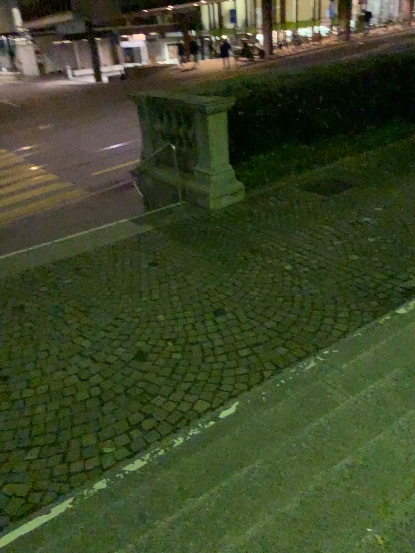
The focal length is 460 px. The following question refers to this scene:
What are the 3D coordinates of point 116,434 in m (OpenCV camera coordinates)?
(-0.58, 1.05, 2.93)

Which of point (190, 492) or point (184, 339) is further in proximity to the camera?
point (184, 339)

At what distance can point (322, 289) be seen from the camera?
433cm

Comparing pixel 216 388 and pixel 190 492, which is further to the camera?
pixel 216 388

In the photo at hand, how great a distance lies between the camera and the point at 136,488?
234 cm

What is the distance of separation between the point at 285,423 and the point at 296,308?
5.45 feet

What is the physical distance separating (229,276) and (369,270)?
140cm

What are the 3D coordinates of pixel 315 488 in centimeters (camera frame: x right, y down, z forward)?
(44, 89, 186)

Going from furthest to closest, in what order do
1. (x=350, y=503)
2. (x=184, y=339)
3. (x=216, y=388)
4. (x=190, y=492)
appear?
1. (x=184, y=339)
2. (x=216, y=388)
3. (x=190, y=492)
4. (x=350, y=503)

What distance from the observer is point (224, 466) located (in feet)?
7.45

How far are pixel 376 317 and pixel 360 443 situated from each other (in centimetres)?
183

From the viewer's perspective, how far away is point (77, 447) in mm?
2869

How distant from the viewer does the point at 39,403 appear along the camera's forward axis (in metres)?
3.27

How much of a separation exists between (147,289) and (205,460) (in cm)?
246

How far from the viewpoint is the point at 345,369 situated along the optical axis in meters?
2.96

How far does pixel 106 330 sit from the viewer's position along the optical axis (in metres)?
4.02

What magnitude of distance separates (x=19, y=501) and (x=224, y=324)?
2.04 m

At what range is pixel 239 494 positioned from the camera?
201cm

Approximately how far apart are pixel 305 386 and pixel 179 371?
978 mm

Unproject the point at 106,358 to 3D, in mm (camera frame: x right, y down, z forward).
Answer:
(-807, 707, 3664)

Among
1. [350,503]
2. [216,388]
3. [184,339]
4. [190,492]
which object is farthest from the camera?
[184,339]

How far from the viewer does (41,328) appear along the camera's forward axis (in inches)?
163
